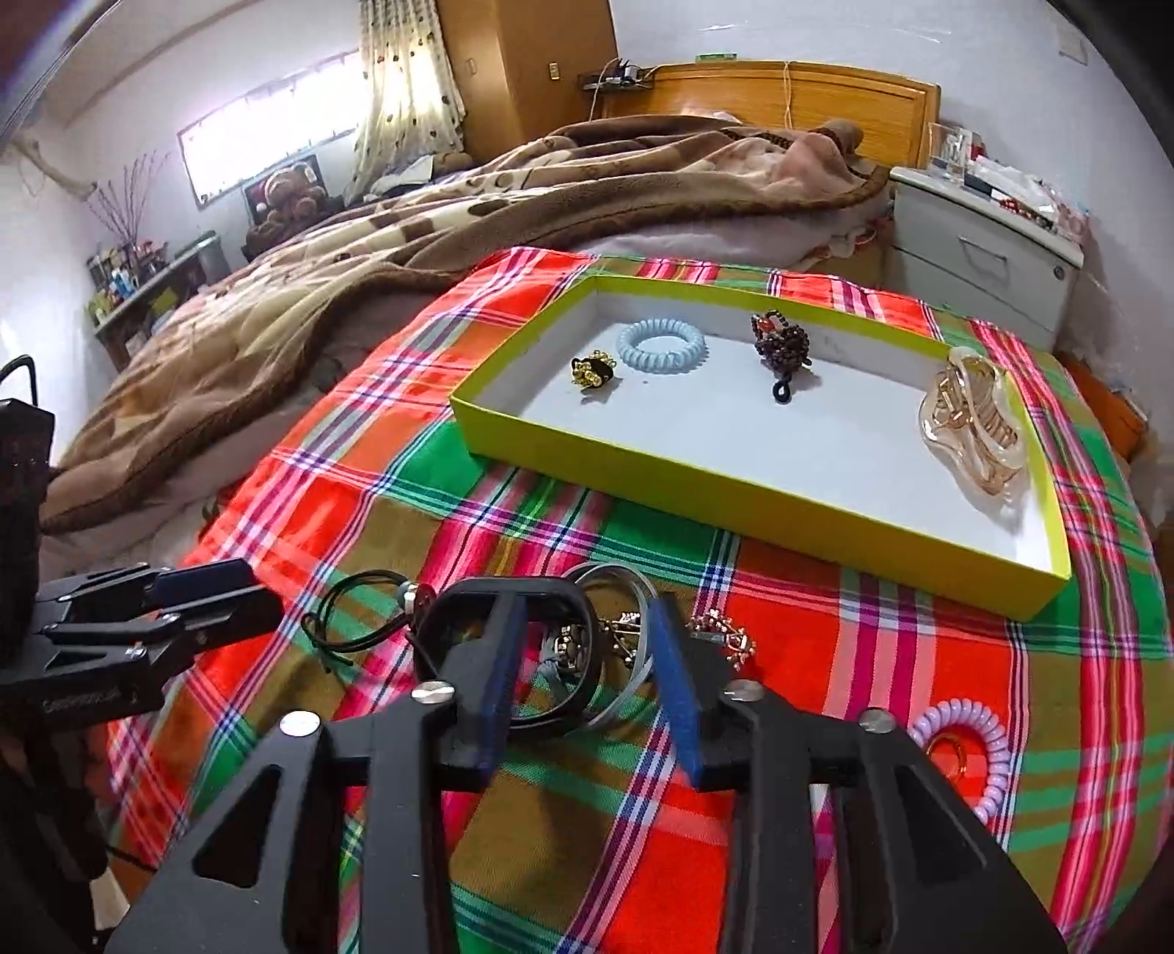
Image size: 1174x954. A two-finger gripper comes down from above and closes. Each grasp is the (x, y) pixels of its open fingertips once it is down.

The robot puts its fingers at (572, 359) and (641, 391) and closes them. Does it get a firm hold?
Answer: Yes

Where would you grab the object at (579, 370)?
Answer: [[580, 350], [616, 415]]

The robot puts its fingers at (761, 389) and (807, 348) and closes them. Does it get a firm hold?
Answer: Yes

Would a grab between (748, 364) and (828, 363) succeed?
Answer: Yes

